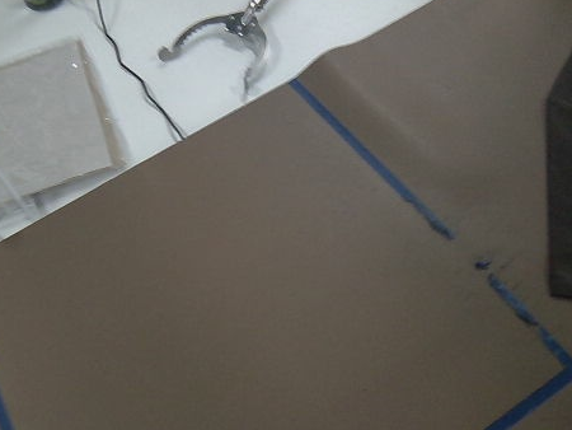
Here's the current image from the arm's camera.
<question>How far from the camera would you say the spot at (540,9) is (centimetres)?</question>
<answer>67.2</answer>
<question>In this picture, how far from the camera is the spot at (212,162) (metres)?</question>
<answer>0.548</answer>
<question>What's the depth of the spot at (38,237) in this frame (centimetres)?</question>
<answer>49.9</answer>
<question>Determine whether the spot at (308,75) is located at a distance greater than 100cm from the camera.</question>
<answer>nope</answer>
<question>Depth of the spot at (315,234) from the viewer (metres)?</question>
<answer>0.508</answer>
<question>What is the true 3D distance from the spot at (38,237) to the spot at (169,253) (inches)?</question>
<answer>4.6</answer>
